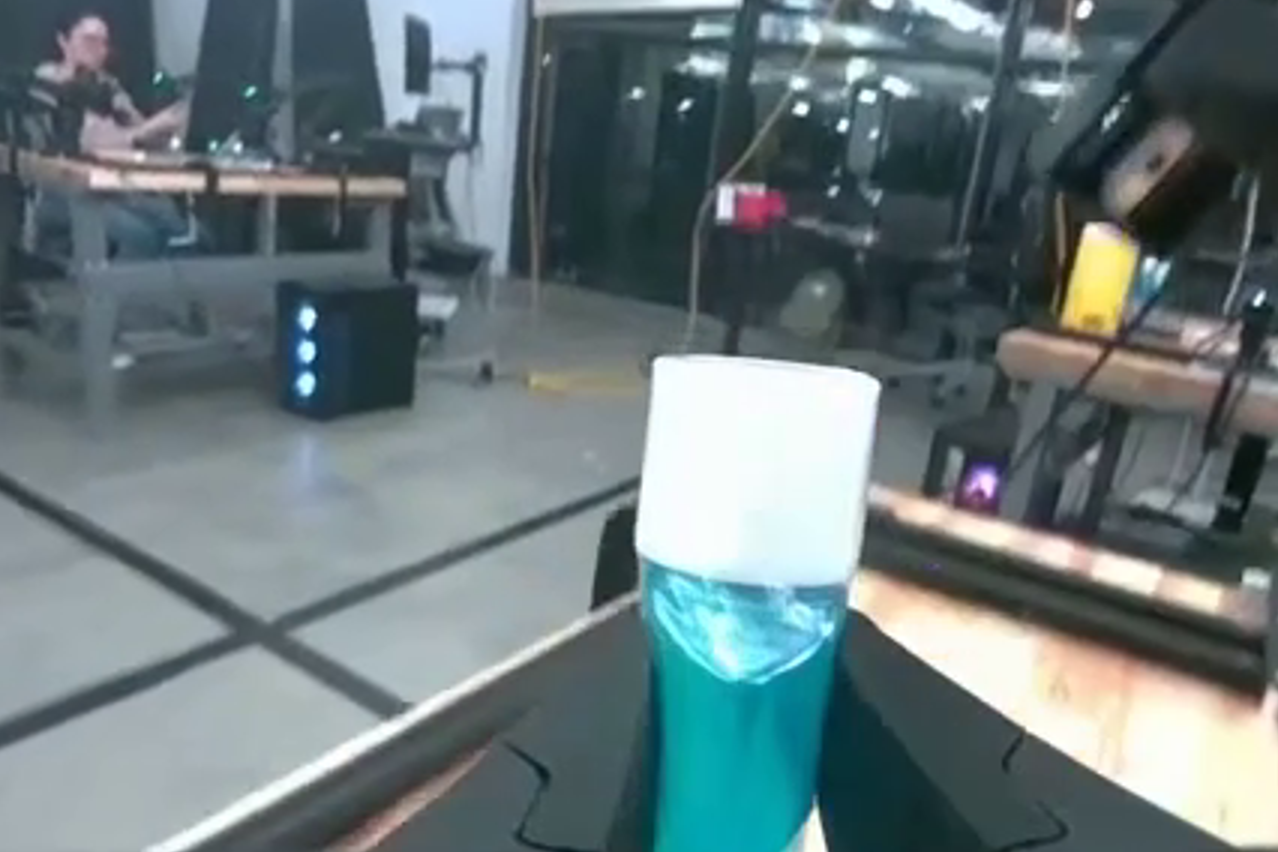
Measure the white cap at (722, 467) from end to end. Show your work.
Physical size ~ 2.1 cm
Opposite edges: (643, 460), (864, 482)
Size in pixels = sqrt((864 - 643)**2 + (482 - 460)**2) = 222 px
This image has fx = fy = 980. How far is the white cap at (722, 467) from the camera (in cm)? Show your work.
Depth = focal length * physical size / size in pixels = 980 * 2.1 / 222 = 9.3 cm
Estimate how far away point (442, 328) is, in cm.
483.6
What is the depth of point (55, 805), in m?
1.614
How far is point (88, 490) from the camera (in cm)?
284.0
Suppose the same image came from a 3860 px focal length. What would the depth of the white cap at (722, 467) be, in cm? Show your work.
Depth = focal length * physical size / size in pixels = 3860 * 2.1 / 222 = 36.5 cm
